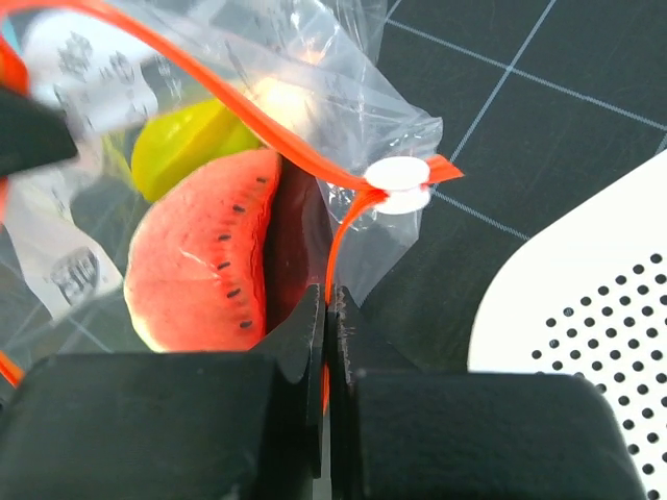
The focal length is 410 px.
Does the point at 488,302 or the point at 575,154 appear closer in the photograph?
the point at 488,302

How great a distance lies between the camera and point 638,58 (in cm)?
27.1

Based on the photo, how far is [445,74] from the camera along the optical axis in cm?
29.4

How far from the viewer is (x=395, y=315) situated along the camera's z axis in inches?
10.13

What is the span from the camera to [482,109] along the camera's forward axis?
28.2 cm

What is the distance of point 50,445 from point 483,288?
24.9 cm

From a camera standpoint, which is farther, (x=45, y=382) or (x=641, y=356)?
(x=641, y=356)

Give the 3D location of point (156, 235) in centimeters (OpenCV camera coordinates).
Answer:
(-8.5, -0.6, 19.5)

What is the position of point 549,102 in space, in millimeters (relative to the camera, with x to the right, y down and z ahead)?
(146, -100, 274)

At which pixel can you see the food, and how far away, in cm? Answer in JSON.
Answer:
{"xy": [203, 260], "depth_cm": 19.1}

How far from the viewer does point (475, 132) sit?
0.914 feet

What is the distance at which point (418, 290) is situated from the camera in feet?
0.849

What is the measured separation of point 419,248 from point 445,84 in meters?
0.123

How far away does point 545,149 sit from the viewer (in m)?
0.267

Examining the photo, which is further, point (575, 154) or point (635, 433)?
point (575, 154)

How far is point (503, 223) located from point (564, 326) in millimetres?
71

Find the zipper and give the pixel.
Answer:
(278, 129)

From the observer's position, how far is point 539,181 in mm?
262

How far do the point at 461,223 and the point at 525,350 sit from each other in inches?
3.38
